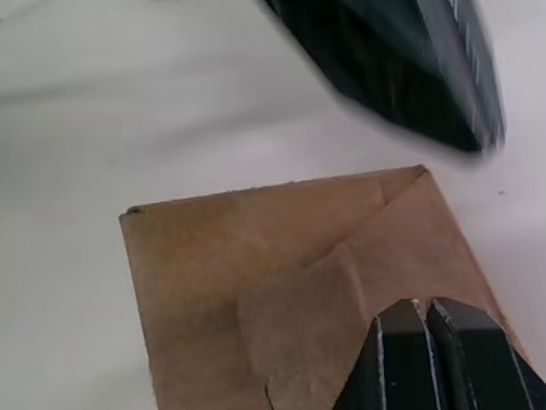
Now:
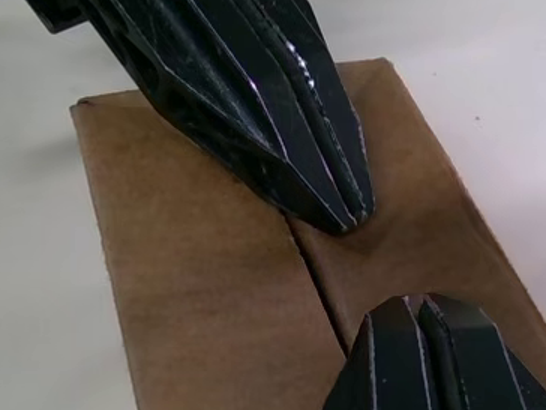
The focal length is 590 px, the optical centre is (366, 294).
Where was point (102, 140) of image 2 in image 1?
[153, 256]
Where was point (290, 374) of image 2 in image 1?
out of view
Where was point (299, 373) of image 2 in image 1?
out of view
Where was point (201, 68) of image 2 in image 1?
moved
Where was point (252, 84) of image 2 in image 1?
moved
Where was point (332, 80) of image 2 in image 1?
moved
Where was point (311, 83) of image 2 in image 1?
moved
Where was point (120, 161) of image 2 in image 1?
[169, 279]
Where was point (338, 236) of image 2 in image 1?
moved
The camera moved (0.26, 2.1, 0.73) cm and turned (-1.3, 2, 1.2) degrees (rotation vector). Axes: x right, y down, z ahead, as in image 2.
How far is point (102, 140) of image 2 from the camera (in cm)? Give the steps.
Match in image 1: (153, 256)
Lens distortion: small
Without the rotation = (153, 256) rotated by (1.3, -2, -1.2) degrees = (128, 247)
Disparity in y = 247 - 140 = 107 px
Pixels from centre = 247 - 294 = -47 px
Depth = (focal length * move down - pixels from centre * move ahead) / disparity = (590 * 2.1 - (-47) * 0.73) / 107 = (1239 - (-34.31)) / 107 = 1273.31 / 107 = 11.9 cm
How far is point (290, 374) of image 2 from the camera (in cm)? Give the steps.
Match in image 1: out of view, so can't triangulate
Estimated depth ≈ 9.6 cm
